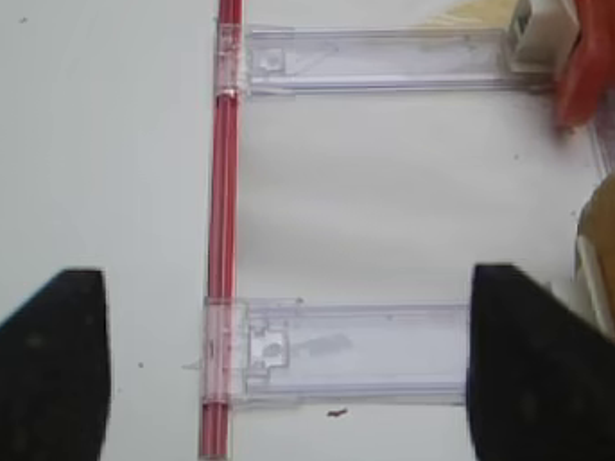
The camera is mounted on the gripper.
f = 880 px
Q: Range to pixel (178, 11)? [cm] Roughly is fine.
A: 32
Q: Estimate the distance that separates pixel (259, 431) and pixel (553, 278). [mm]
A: 103
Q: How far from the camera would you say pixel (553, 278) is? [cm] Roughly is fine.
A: 28
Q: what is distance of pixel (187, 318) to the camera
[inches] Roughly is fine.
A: 11
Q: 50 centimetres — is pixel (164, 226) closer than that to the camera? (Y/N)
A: Y
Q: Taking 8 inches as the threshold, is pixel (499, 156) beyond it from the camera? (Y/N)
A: Y
